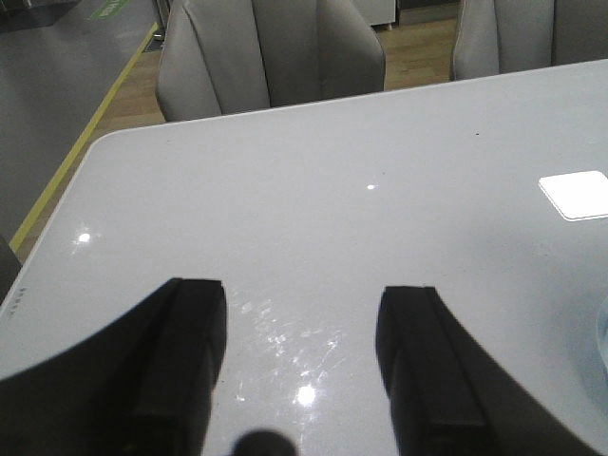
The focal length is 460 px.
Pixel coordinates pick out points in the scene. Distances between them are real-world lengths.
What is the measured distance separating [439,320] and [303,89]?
1.034 metres

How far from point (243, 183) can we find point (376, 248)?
233mm

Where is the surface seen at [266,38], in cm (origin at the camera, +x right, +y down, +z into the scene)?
(-8.7, -38.1, 105.8)

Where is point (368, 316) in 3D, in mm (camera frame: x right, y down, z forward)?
(62, 109, 460)

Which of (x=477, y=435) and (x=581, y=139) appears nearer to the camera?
(x=477, y=435)

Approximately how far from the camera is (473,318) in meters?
0.442

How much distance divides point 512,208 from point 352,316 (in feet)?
0.794

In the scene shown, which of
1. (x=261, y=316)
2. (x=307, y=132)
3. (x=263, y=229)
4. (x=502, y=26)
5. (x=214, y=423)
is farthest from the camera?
(x=502, y=26)

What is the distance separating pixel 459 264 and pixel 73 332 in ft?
1.358

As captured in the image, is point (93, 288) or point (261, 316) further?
point (93, 288)

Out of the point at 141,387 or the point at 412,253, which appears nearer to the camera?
the point at 141,387

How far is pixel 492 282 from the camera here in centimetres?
47.3

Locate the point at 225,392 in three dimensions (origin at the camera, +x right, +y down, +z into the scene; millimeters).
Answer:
(-70, 165, 417)

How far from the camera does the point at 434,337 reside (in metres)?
0.092

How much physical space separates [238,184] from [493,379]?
60.6 cm

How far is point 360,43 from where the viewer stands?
38.60 inches

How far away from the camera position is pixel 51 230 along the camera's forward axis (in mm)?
641

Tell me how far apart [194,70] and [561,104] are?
0.702m

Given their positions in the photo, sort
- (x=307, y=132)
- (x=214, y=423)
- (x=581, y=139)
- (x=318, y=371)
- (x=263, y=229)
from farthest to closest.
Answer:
(x=307, y=132) > (x=581, y=139) > (x=263, y=229) > (x=318, y=371) > (x=214, y=423)

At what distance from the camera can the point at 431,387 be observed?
7.8 cm

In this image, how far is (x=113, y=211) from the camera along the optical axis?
0.657 metres

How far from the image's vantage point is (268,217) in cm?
60.3

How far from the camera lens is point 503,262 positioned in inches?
19.31
